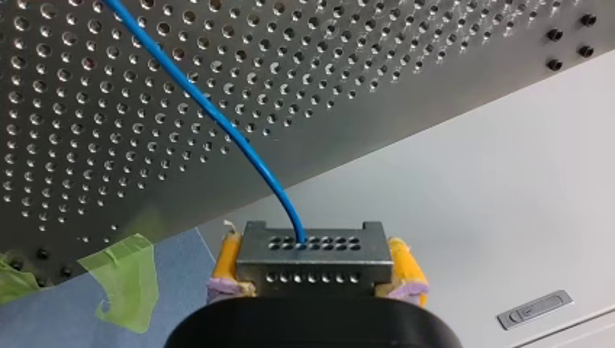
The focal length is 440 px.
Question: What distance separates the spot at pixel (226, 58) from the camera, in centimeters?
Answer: 33 cm.

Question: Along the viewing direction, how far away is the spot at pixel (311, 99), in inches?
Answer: 14 in.

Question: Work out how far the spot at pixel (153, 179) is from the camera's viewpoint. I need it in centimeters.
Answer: 39 cm.

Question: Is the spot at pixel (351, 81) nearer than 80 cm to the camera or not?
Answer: Yes.

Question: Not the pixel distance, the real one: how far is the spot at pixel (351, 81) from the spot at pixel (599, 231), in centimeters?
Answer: 63 cm.

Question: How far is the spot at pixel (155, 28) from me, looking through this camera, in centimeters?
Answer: 31 cm.

